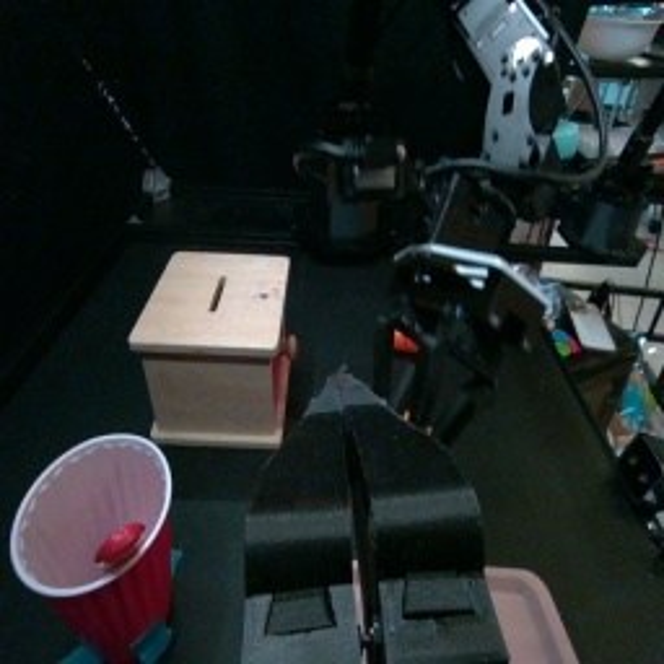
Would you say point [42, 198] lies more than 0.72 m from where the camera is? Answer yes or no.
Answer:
No
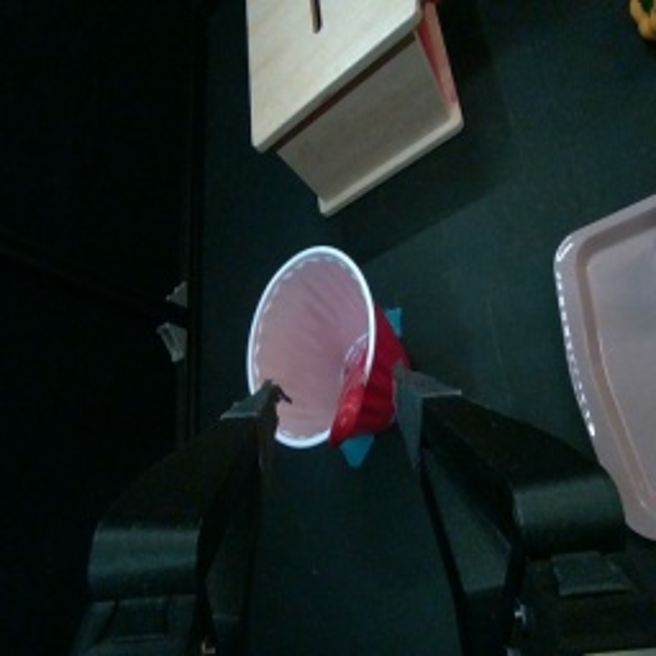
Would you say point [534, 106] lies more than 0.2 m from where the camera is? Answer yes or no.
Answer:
Yes
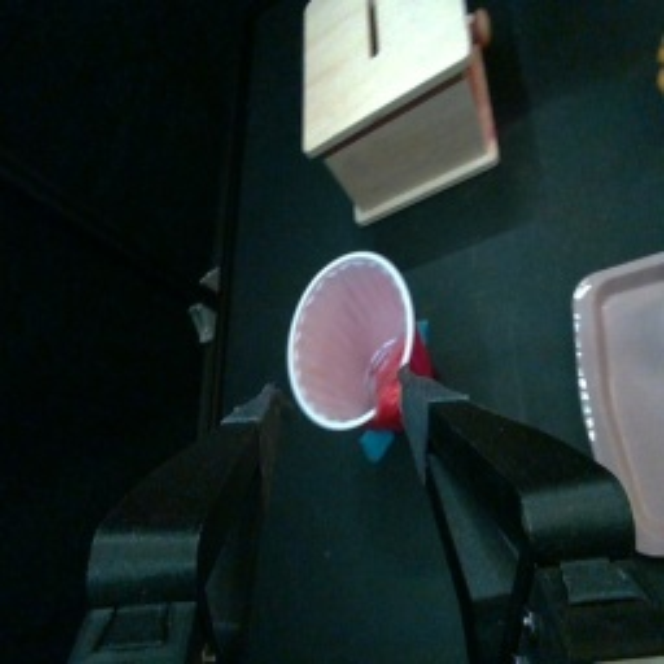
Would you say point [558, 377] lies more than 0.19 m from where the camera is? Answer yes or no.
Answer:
Yes
